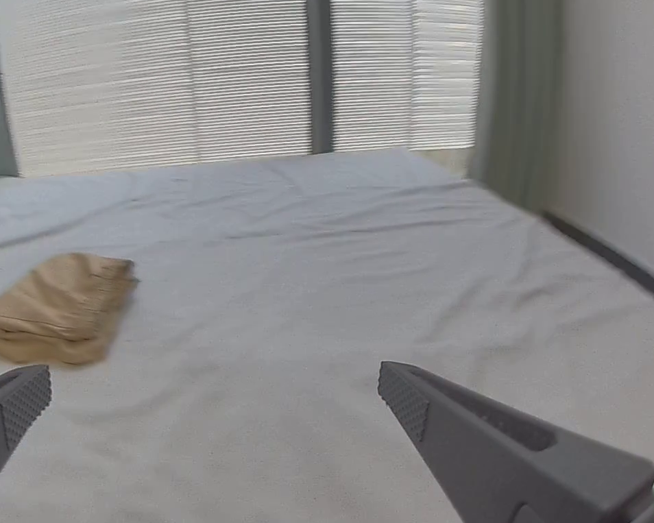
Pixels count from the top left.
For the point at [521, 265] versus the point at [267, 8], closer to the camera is the point at [521, 265].
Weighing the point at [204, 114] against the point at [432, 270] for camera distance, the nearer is the point at [432, 270].
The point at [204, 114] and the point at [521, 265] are 1205 millimetres apart.
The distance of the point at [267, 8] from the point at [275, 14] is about 40 millimetres.
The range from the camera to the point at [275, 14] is 1181 millimetres.
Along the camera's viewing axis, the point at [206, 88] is 1241 millimetres out.
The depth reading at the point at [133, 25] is 1035 millimetres.
